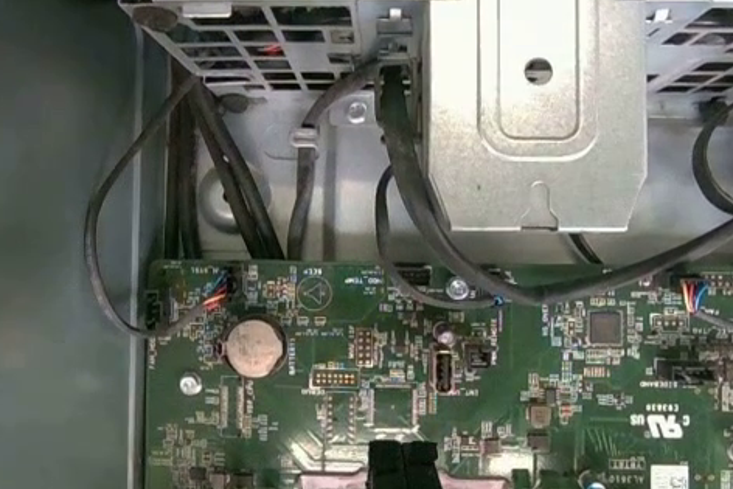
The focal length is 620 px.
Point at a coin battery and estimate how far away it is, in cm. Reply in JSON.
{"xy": [255, 348], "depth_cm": 21.3}
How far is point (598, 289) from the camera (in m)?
0.207
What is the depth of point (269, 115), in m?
0.240
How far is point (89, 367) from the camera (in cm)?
18.3
